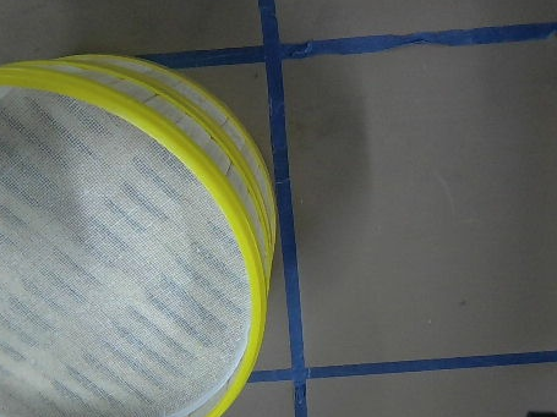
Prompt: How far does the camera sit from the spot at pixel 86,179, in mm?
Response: It's 298 millimeters away.

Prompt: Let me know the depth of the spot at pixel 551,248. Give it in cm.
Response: About 39.3 centimeters from the camera.

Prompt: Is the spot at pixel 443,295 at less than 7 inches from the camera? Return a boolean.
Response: False

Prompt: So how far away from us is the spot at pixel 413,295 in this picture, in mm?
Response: Approximately 409 millimeters.

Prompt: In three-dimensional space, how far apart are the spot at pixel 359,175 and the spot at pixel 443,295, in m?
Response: Roughly 0.111 meters in a straight line.

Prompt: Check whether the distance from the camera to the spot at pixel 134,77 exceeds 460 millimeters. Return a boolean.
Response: False

